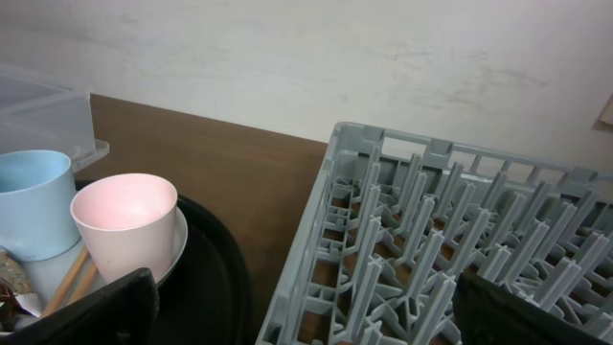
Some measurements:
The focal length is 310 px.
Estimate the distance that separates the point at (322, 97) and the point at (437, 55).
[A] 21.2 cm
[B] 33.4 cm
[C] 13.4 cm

[A] 21.2 cm

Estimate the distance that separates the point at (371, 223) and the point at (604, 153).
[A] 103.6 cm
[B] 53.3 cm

[B] 53.3 cm

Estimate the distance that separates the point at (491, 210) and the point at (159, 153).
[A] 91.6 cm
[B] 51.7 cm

[B] 51.7 cm

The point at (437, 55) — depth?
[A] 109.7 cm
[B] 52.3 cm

[B] 52.3 cm

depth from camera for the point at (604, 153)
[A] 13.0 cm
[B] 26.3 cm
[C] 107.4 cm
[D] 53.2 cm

[D] 53.2 cm

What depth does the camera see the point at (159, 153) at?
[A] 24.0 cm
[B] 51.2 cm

[B] 51.2 cm

